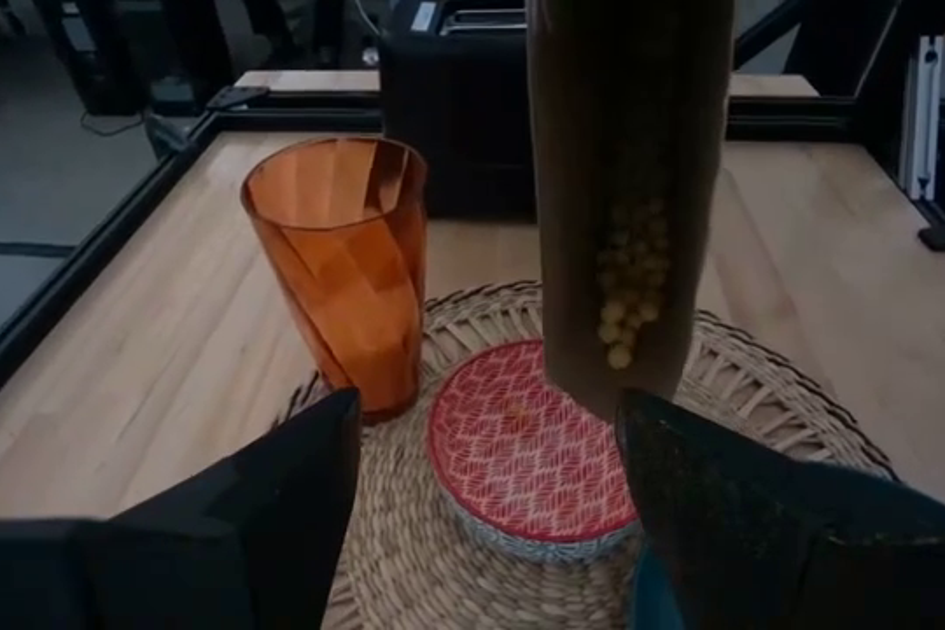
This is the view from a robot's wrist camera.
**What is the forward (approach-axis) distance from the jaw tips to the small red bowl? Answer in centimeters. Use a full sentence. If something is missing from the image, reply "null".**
In the gripper's forward direction, the gap from the tips to the small red bowl measures 14.3 cm.

